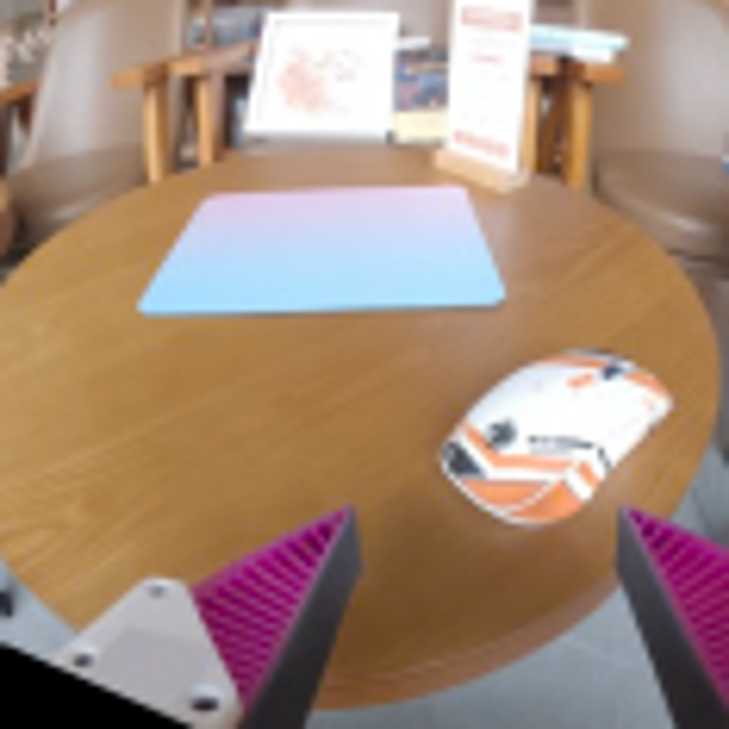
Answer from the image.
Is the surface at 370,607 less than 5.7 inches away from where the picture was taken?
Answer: No.
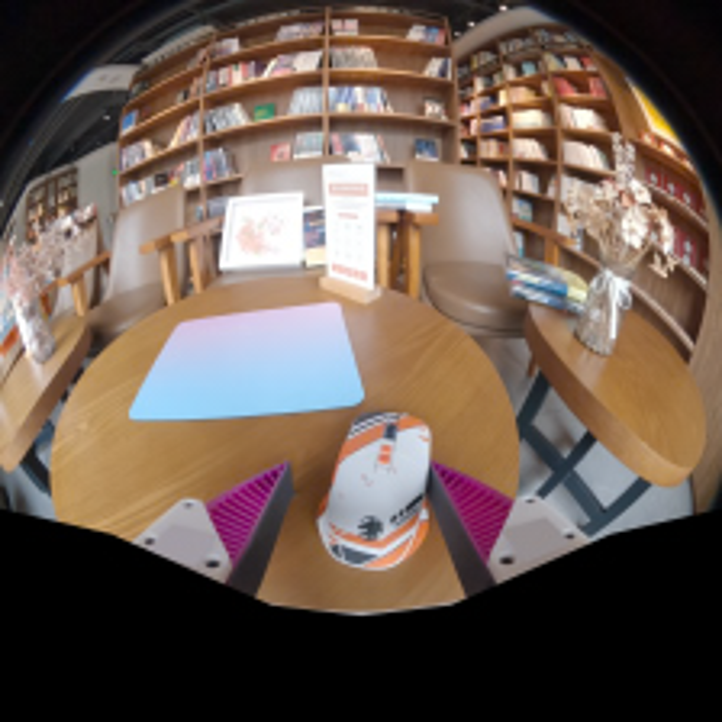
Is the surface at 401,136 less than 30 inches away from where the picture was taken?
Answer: No.
